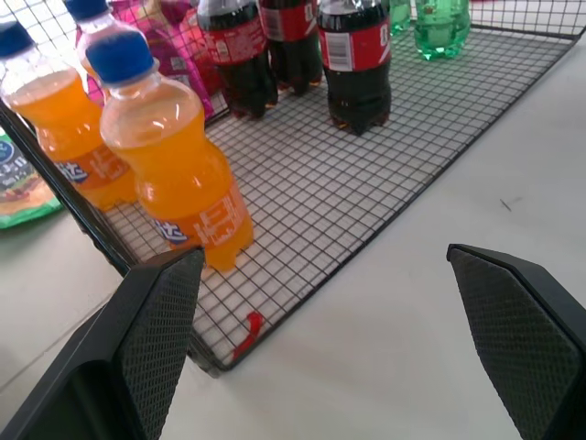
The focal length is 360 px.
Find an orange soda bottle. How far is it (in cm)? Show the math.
Location: (175, 165)
Edge pixels: (109, 35), (226, 270)
Span in pixels = sqrt((226 - 109)^2 + (270 - 35)^2) = 263 px
Actual span ≈ 16.0 cm
Depth = focal length * actual span / span in pixels = 360 * 16.0 / 263 = 21.9 cm
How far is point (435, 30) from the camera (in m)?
0.39
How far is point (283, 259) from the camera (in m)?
0.26
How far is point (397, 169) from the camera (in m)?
0.30
